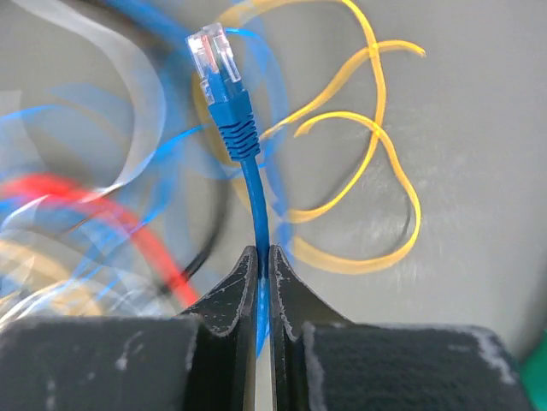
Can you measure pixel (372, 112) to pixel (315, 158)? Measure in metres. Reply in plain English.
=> 0.039m or so.
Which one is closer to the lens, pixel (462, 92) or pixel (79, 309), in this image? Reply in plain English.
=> Pixel (462, 92) is nearer the lens.
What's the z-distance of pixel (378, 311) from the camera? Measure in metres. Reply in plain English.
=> 0.208m.
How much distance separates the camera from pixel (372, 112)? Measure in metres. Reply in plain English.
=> Looks like 0.182m.
